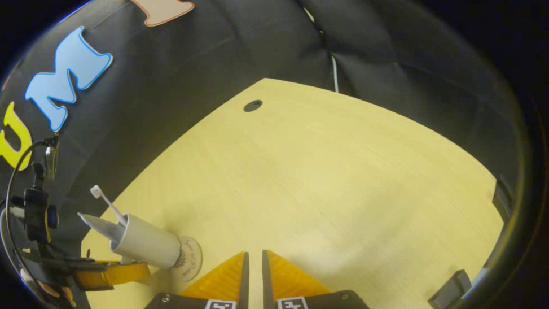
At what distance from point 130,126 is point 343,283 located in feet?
2.105

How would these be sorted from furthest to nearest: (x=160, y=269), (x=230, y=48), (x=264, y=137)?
(x=230, y=48)
(x=264, y=137)
(x=160, y=269)

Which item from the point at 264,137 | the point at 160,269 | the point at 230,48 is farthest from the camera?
the point at 230,48

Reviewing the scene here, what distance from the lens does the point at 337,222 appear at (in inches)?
8.09

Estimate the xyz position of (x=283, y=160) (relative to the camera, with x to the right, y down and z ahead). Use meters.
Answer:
(0.015, 0.010, 0.310)

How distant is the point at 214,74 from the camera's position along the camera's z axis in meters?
0.499

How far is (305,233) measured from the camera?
208 millimetres

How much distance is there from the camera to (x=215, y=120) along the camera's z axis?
0.518m

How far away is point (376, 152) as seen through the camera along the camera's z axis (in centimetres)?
25.7

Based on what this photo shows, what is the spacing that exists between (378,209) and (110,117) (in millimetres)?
662

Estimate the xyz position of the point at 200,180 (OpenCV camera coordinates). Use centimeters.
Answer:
(-14.8, 5.6, 34.8)

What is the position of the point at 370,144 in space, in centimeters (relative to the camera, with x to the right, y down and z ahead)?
(15.3, -2.5, 27.1)

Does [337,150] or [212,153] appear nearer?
[337,150]

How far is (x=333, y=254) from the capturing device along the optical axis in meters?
0.178

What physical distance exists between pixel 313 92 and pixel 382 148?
24.6 centimetres

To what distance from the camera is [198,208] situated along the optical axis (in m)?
0.292

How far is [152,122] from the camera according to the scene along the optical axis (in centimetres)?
47.1

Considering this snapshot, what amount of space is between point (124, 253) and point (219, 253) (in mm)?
140

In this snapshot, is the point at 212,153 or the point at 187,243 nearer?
the point at 187,243

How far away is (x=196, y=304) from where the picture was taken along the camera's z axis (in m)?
0.050

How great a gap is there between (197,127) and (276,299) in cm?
55.8

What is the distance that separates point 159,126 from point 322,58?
62.7 cm

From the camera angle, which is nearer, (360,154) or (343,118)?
(360,154)
